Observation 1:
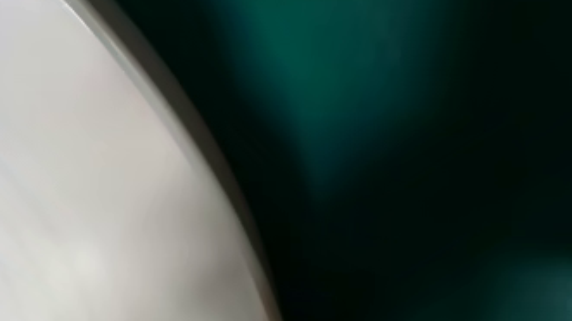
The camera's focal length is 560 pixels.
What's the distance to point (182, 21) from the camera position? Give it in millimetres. around 80 millimetres
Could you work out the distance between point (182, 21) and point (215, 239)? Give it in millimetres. around 36 millimetres
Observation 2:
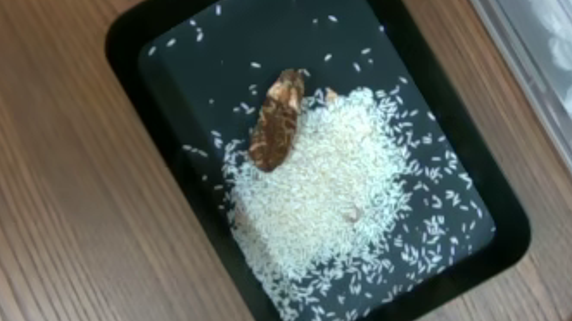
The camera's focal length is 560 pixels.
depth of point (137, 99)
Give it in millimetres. around 408 millimetres
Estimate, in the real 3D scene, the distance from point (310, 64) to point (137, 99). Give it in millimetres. around 126 millimetres
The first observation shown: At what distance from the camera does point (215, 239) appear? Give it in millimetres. around 95 millimetres
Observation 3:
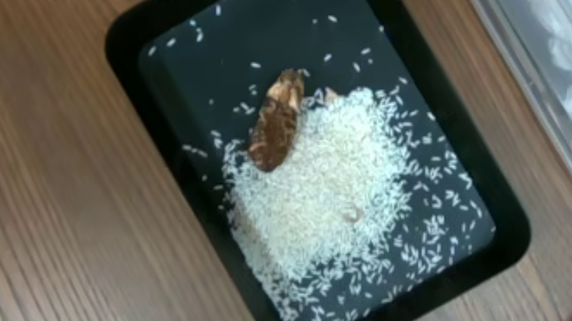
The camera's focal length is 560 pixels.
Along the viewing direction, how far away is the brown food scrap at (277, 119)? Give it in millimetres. around 390 millimetres
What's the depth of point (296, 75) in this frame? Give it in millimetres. around 400 millimetres
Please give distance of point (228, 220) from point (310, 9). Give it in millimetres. around 162 millimetres
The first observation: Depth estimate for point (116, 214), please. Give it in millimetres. around 100 millimetres
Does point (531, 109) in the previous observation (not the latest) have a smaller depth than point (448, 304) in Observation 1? no
